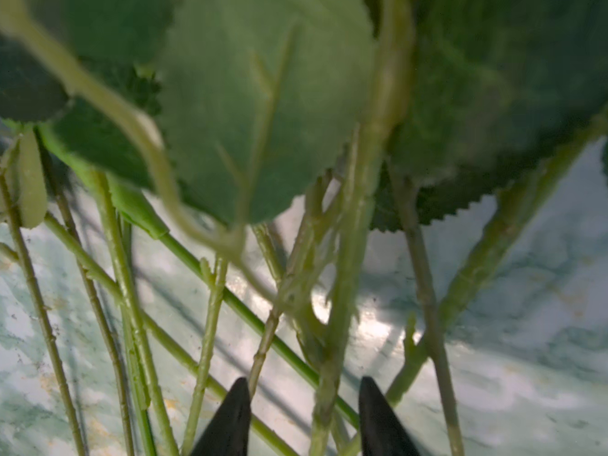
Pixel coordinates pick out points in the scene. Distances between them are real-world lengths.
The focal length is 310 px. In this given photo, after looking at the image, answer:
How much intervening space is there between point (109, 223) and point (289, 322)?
0.299ft

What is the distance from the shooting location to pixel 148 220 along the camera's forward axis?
123mm

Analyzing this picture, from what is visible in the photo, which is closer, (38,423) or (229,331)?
(229,331)

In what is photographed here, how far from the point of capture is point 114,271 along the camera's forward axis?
144 mm

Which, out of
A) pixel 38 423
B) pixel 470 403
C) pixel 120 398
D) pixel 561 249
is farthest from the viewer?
pixel 38 423

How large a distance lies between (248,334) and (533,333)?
0.352 feet

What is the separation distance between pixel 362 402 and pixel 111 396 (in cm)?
16.7

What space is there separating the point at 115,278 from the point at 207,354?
0.062m

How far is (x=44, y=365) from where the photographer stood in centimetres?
19.7

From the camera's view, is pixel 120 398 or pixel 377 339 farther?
pixel 120 398

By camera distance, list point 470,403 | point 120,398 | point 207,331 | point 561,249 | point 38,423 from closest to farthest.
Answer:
point 561,249, point 470,403, point 207,331, point 120,398, point 38,423

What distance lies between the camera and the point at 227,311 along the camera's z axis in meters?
0.139

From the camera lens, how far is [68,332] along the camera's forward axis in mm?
179

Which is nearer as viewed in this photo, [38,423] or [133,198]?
[133,198]

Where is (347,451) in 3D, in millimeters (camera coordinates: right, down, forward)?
(18, 88, 132)

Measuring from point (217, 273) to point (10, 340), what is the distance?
18.5 centimetres

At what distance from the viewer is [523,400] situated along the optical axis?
11.1 cm

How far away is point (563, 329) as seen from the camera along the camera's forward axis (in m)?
0.102

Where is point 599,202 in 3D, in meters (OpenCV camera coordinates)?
(0.086, -0.007, 0.091)

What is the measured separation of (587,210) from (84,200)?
0.662 feet

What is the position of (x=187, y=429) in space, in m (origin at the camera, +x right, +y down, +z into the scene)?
(-0.063, 0.102, 0.165)

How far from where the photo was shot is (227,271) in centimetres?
13.4

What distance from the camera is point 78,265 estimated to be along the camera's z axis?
0.162 meters
